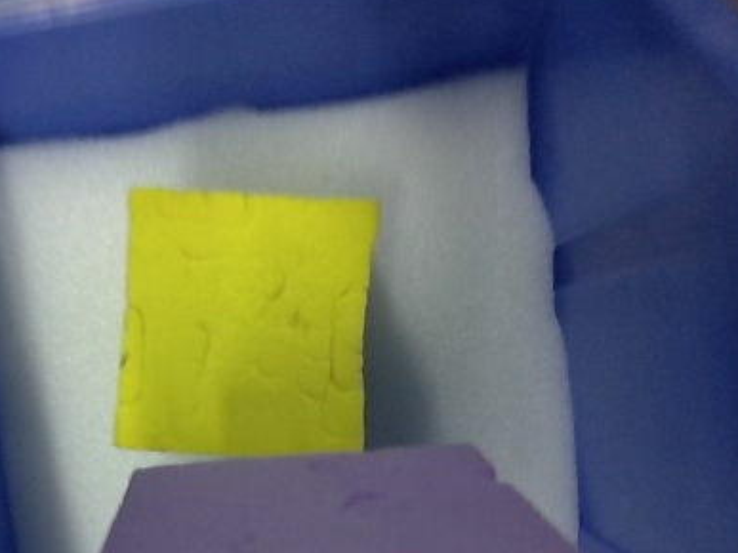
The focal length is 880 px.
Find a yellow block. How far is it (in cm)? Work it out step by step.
Pixel: (248, 285)
Edges: (127, 316), (363, 330)
Apparent size = √((363 − 127)² + (330 − 316)²) = 236 px
True size ≈ 5.4 cm
Depth = focal length × true size ÷ apparent size = 880 × 5.4 ÷ 236 = 20.1 cm
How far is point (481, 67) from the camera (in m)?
0.250
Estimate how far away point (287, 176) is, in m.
0.256
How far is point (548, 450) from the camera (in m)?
0.256
